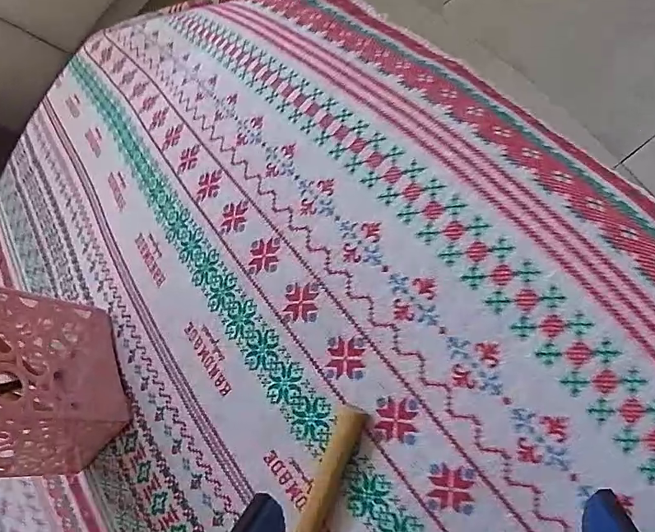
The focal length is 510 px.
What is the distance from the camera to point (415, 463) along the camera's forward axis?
0.490 feet

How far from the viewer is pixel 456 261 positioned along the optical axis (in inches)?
6.27

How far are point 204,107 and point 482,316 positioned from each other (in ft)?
0.632

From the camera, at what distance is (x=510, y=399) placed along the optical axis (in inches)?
5.45

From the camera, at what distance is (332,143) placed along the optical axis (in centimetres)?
20.4

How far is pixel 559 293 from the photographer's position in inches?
5.42

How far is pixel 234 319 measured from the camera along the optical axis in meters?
0.207

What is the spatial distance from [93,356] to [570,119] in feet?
1.391

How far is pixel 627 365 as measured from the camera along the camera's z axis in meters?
0.121

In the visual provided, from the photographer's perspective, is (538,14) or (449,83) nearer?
(449,83)

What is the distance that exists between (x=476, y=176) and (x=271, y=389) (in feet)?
0.350

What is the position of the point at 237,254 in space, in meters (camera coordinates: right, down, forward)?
(-0.039, -0.006, 0.216)

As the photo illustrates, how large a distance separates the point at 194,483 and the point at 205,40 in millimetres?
254

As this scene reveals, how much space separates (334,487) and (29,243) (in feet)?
1.066

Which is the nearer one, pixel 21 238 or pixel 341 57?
pixel 341 57

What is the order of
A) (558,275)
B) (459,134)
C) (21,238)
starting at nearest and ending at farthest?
(558,275) < (459,134) < (21,238)

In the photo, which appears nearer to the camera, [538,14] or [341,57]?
[341,57]

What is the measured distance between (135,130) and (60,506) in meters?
0.236

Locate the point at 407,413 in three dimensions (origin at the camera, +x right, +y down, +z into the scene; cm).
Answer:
(2.5, 4.7, 15.5)

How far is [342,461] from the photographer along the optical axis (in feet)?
0.533

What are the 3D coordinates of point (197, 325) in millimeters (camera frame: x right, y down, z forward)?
(-58, 24, 219)

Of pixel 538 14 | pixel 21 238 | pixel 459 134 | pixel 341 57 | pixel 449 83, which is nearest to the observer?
pixel 459 134

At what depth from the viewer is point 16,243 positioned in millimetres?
368
